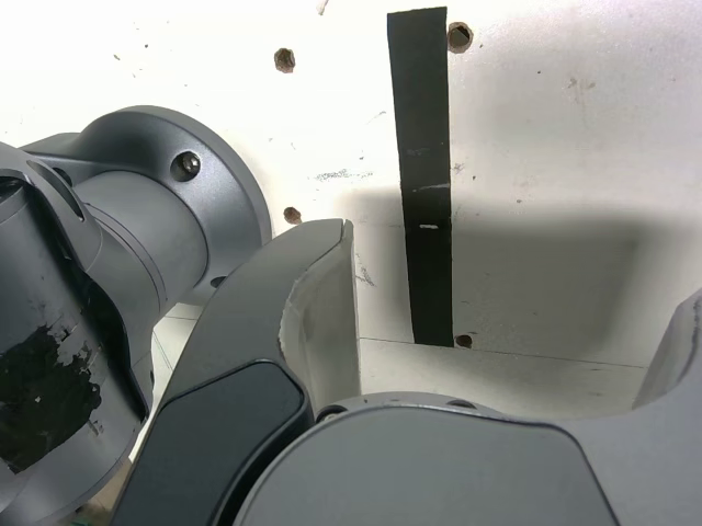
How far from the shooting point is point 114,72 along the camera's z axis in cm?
18.5

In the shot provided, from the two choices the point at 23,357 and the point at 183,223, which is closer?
the point at 23,357

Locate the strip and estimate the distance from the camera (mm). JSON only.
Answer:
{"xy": [427, 186], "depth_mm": 173}

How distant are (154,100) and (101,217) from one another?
64mm

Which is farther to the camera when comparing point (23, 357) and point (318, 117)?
point (318, 117)

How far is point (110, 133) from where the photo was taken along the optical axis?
0.181m

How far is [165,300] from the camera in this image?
0.175 m

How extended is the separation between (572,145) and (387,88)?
69 millimetres

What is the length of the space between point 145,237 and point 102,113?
7.8 centimetres

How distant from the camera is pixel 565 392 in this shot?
21.2 centimetres

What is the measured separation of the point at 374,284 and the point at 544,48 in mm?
118

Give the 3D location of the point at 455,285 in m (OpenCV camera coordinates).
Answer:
(0.049, 0.010, 0.196)

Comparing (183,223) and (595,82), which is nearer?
(595,82)

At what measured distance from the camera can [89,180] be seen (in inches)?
6.94

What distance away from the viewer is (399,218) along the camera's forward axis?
185 mm

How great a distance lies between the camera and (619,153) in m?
0.147

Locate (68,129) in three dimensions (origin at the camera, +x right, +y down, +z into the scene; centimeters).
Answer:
(-13.7, -6.6, 20.9)

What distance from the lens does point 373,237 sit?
7.63 inches
